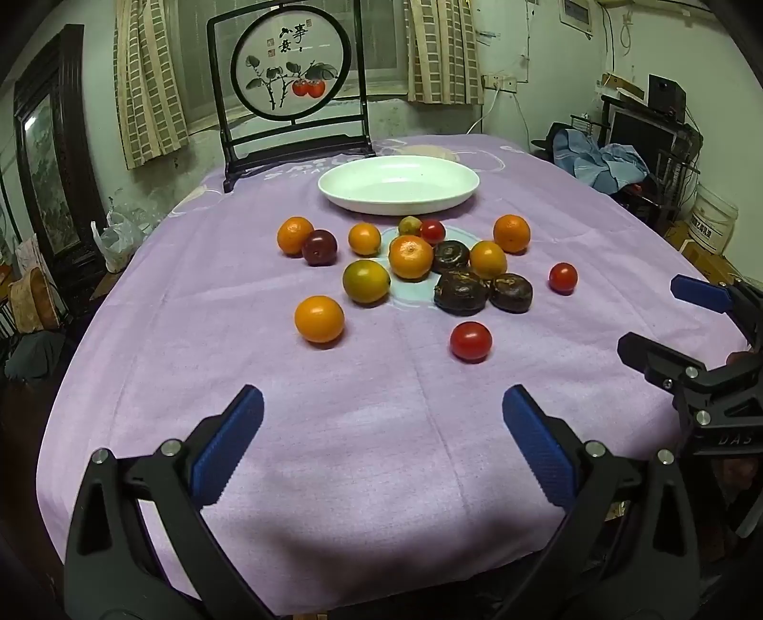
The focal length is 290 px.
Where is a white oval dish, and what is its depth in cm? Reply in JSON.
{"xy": [401, 186], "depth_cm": 46.9}
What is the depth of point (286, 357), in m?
0.220
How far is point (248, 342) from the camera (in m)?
0.233
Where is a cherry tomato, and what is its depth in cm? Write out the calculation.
Location: (470, 338)
Endpoints: (471, 321), (471, 361)
Apparent span = 361 - 321 = 40 px
Real span ≈ 2.9 cm
Distance from the camera = focal length × real span / apparent span = 290 × 2.9 / 40 = 21.0 cm
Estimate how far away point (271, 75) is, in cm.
48.9
